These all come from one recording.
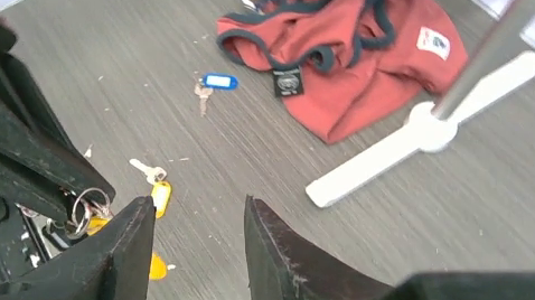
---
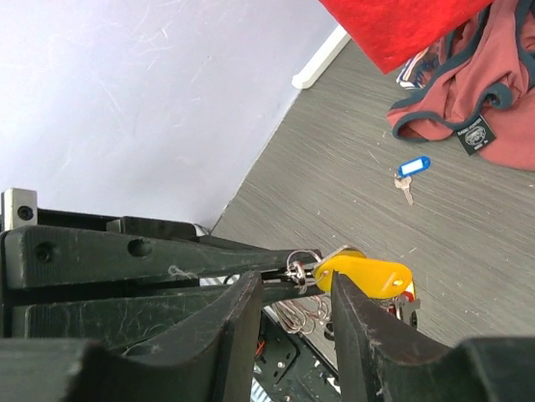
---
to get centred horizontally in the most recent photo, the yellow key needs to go left.
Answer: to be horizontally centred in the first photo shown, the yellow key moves right.
